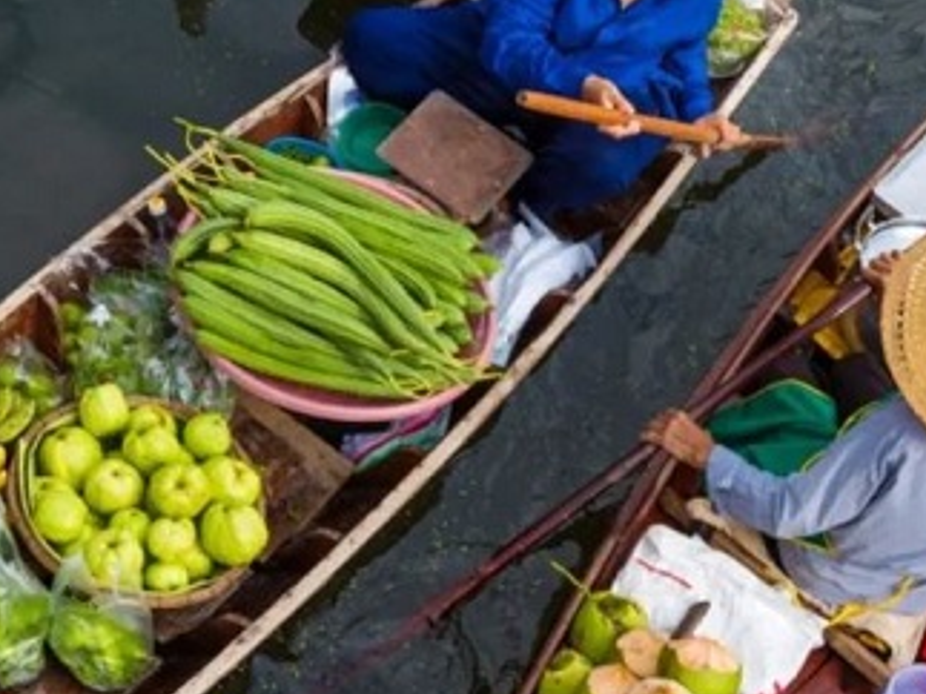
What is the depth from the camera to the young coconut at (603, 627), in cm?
543.0
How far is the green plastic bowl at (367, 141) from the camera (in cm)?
659.4
